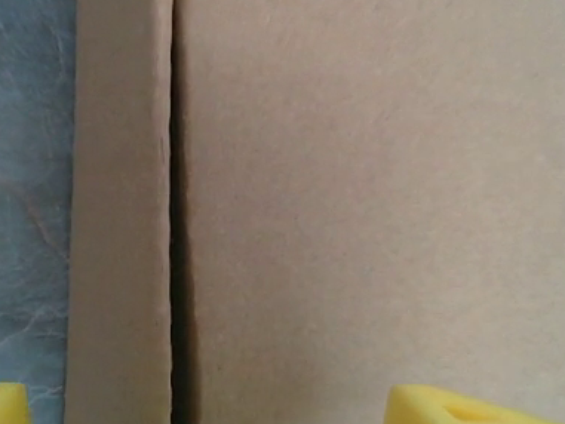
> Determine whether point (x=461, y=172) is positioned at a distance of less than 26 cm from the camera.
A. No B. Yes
B
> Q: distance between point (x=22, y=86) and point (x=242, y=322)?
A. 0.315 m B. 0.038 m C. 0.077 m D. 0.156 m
C
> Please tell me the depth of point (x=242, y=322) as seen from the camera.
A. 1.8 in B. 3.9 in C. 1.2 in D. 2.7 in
B
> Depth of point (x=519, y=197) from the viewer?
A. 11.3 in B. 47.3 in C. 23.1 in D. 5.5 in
D
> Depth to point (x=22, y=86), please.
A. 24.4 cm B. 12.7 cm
B
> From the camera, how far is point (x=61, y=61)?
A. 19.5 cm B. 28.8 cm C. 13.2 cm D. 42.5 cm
C
